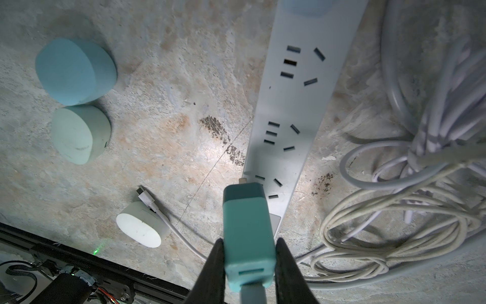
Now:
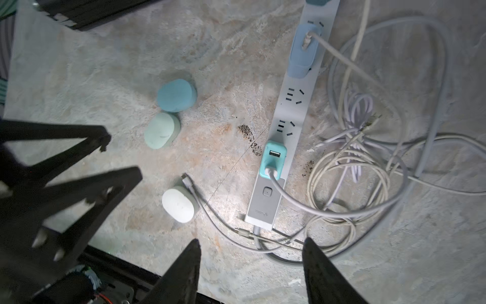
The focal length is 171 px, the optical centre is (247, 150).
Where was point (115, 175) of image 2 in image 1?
moved
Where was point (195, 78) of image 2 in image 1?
[101, 28]
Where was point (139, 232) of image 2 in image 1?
[114, 240]
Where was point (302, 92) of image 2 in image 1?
[320, 54]
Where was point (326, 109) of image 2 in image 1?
[372, 80]
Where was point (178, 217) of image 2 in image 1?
[144, 243]
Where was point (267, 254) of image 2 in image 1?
hidden
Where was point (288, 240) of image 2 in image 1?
hidden
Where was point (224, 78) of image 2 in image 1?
[154, 21]
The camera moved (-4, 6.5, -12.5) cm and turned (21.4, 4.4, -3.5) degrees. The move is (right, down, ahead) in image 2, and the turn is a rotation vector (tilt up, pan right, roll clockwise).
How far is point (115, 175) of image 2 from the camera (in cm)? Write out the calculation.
In image 1: it moved, so can't triangulate
Depth by eye ≈ 13.2 cm
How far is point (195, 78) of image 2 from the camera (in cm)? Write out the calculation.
In image 1: (101, 28)
Lens distortion: small, but non-square pixels can throw off triangulation
Depth by eye ≈ 27.8 cm
